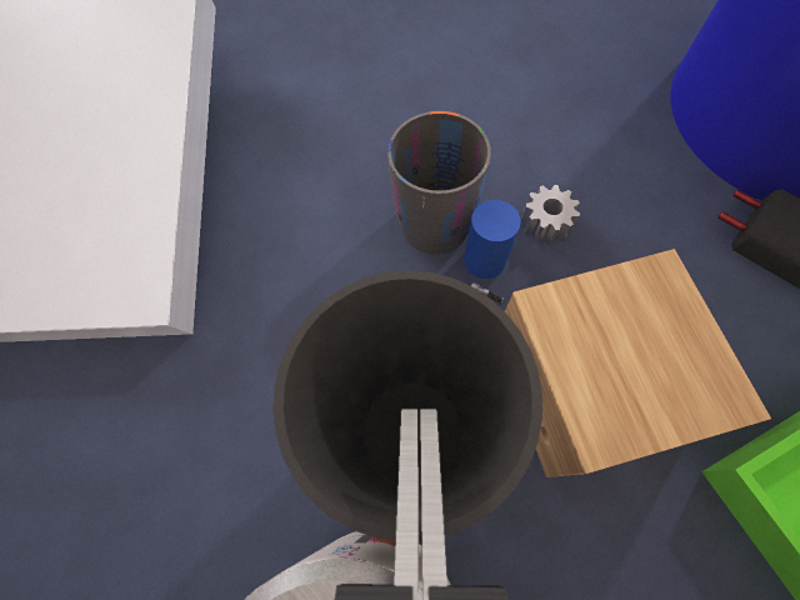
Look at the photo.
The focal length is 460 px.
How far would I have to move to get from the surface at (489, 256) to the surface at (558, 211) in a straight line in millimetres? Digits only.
62
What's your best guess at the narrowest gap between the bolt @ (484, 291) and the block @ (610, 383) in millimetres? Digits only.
14
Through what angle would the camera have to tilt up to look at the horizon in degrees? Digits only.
68
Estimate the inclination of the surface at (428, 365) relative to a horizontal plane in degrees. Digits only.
83
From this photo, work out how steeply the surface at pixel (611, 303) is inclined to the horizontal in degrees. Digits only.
0
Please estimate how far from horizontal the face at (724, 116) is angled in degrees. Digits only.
89
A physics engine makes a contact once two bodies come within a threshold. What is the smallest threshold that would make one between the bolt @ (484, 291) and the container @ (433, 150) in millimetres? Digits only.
24
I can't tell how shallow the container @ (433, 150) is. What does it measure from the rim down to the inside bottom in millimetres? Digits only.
62
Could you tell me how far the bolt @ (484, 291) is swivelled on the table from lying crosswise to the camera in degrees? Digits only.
32
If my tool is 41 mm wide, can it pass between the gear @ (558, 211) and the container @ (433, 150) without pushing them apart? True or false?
false
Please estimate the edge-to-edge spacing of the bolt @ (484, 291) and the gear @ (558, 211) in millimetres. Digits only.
43
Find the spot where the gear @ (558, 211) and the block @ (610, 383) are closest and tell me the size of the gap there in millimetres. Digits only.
43
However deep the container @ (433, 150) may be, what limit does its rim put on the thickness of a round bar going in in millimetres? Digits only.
46
